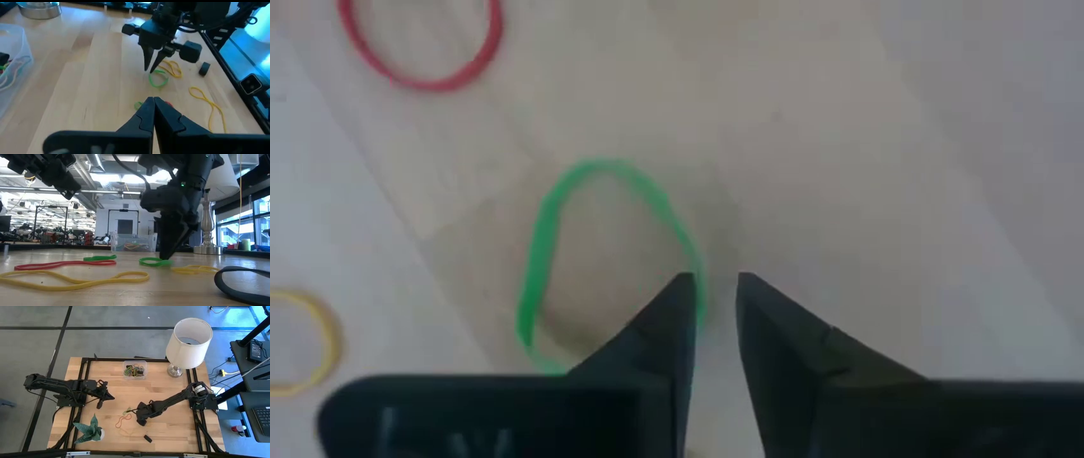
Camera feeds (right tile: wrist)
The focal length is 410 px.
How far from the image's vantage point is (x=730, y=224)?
114mm

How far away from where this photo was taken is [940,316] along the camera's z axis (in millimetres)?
111

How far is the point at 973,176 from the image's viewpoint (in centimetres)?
10.9

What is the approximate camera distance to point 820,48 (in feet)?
0.36

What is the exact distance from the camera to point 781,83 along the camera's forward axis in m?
0.11

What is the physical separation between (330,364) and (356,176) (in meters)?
0.06

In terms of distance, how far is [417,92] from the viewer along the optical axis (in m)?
0.12

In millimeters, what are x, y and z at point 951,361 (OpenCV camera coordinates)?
(75, 36, 111)

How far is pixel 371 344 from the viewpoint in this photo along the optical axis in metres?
0.12

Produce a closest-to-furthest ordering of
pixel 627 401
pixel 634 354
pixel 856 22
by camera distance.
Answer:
pixel 627 401 < pixel 634 354 < pixel 856 22

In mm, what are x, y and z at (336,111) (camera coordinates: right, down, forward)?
(-100, -34, 120)

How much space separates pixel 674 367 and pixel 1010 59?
118 millimetres

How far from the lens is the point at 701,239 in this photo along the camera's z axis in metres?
0.11

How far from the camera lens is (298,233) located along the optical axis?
123 mm

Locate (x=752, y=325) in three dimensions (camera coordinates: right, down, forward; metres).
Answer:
(0.016, 0.021, 0.087)

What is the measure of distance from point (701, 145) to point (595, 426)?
8.9 centimetres

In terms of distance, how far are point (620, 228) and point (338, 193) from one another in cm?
8.6

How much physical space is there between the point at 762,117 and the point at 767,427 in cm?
7.6

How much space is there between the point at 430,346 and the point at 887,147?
0.465 feet

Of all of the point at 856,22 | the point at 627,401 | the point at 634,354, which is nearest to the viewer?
the point at 627,401

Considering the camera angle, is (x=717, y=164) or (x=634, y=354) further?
(x=717, y=164)

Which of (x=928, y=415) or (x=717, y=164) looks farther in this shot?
(x=717, y=164)

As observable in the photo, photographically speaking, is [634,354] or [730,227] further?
[730,227]
